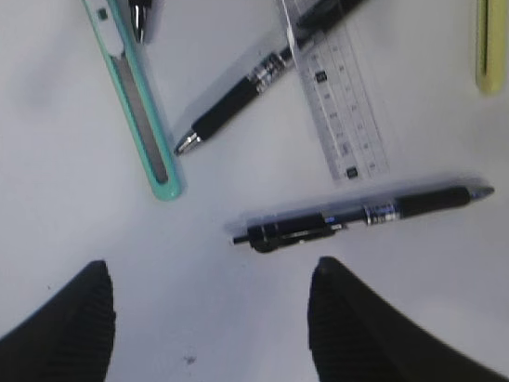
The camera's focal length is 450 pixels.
> So in this shot, is the ruler seen at (x=334, y=77) right or left of the knife seen at (x=130, y=93)?
A: right
B: left
A
> The knife seen at (x=130, y=93): which way does the pen seen at (x=360, y=215) have to move to get there, right or left?
A: left
B: right
A
> Using the ruler seen at (x=334, y=77) as the anchor, which vertical direction in the image is the pen seen at (x=360, y=215)? Pick up or down.
A: up
B: down
B
> Up or down in the image: which way must the knife seen at (x=130, y=93) move to reach the pen seen at (x=360, y=215)?
A: up
B: down
B
